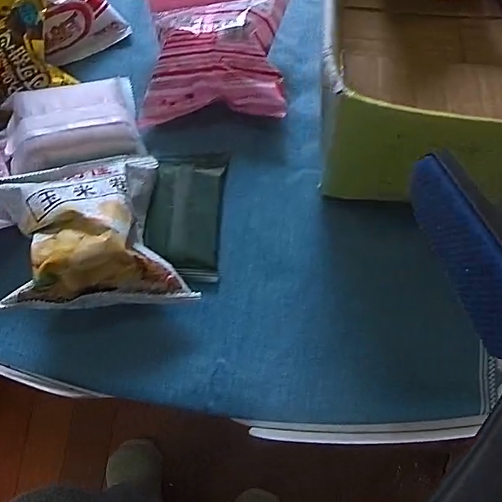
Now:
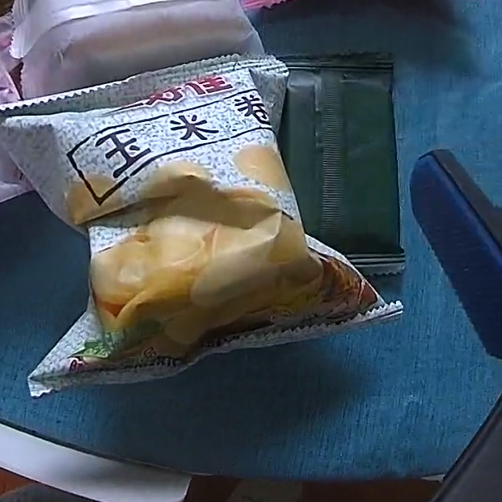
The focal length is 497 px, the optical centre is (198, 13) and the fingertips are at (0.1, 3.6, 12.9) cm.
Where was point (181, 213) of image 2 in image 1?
[71, 227]
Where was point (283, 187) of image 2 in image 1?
[119, 219]
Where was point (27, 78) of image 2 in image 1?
[13, 166]
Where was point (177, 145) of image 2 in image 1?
[73, 198]
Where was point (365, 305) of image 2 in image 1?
[173, 288]
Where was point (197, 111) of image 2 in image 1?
[89, 183]
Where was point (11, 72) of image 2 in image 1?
[5, 162]
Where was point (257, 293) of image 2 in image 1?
[104, 267]
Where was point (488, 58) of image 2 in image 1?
[299, 155]
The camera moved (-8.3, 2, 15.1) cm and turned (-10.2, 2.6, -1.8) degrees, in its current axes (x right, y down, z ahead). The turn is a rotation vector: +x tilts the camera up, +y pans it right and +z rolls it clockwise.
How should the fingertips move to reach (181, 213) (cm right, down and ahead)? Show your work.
In image 1: (71, 227)
Lens distortion: too large to triangulate
Depth by eye ≈ 12.2 cm
Right of the camera ≈ -0.4 cm
Down from the camera ≈ 5.2 cm
From the fingertips = (right, down, depth) - fingertips = (-0.4, 5.2, 12.2) - (0.1, 3.6, 12.9) = (-0.5, 1.6, -0.7) cm
Between the fingers? maybe
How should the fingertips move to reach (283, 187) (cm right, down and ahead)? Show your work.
In image 1: (119, 219)
Lens distortion: too large to triangulate
Depth by eye ≈ 12.7 cm
Right of the camera ≈ 2.3 cm
Down from the camera ≈ 4.7 cm
From the fingertips = (right, down, depth) - fingertips = (2.3, 4.7, 12.7) - (0.1, 3.6, 12.9) = (2.2, 1.1, -0.2) cm
Between the fingers? maybe
